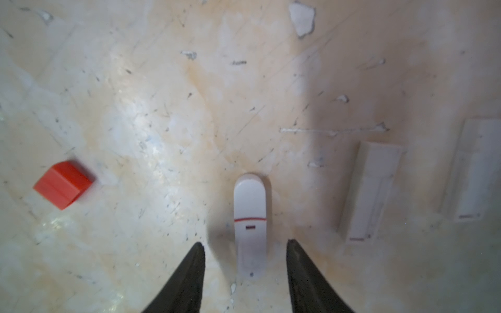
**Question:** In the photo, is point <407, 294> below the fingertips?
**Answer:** Yes.

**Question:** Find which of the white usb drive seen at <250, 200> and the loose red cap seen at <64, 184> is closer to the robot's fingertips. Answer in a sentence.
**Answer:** Between the white usb drive seen at <250, 200> and the loose red cap seen at <64, 184>, the closer to the fingers is the white usb drive.

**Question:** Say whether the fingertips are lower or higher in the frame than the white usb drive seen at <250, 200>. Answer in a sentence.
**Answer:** In the frame, the fingertips appear lower than the white usb drive seen at <250, 200>.

